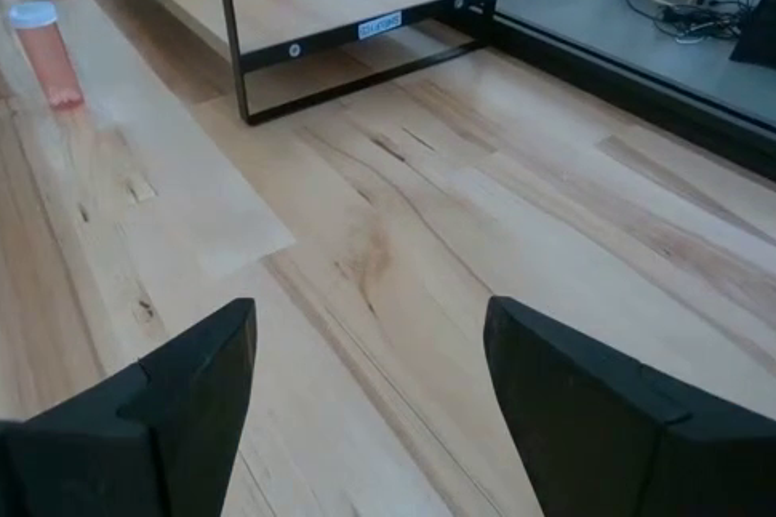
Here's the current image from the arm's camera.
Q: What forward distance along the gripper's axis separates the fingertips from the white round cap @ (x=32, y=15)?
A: Close to 23 centimetres.
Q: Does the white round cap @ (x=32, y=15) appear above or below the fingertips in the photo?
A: The white round cap @ (x=32, y=15) appears above the fingertips in the photo.
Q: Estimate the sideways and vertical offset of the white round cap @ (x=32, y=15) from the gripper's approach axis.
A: It's 18 centimetres left and 7 centimetres up.
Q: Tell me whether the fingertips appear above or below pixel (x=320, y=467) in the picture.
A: In the picture, the fingertips are above pixel (x=320, y=467).
